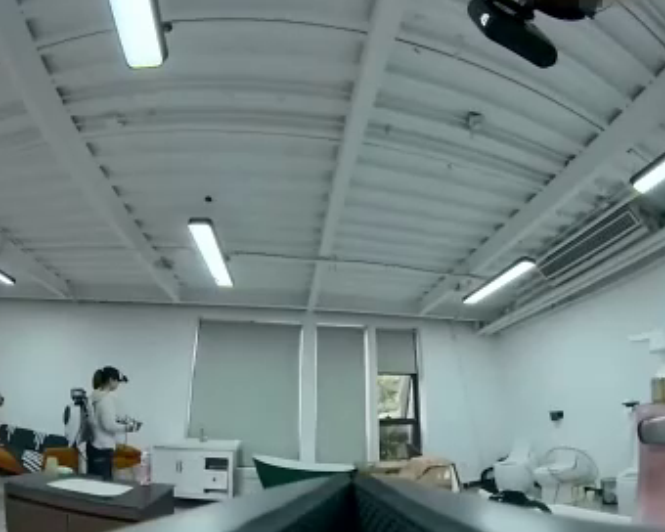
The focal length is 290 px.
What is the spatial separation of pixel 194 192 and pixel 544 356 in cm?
465.9

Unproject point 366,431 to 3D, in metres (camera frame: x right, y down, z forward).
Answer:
(0.479, 2.322, 3.714)

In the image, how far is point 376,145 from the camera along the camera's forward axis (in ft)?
6.566

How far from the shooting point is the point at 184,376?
3661 millimetres

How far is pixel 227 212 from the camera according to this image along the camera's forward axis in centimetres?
262.6

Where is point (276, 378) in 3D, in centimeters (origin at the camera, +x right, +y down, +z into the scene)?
(-79.7, 155.3, 388.5)

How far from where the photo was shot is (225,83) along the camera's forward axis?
5.202 ft

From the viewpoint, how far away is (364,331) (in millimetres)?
4444

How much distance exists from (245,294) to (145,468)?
2.983 meters

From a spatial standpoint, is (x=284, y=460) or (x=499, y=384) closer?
(x=284, y=460)

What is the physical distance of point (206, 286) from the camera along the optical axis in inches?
156.16

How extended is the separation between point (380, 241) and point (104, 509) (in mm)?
2958

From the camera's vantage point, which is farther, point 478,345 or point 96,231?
point 478,345

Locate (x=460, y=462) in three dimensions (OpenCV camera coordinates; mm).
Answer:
(1937, 2879, 3544)

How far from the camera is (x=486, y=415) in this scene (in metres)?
3.931

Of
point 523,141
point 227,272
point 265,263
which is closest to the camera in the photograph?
point 523,141

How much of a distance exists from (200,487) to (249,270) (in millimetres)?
2648

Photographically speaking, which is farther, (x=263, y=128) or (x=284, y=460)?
(x=284, y=460)

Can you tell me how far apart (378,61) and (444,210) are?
1524 mm

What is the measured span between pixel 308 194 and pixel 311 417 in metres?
2.910

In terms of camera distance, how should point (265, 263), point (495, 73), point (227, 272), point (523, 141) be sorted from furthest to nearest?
point (265, 263) → point (227, 272) → point (523, 141) → point (495, 73)

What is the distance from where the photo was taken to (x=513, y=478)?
2828mm

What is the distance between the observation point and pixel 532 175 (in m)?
2.082
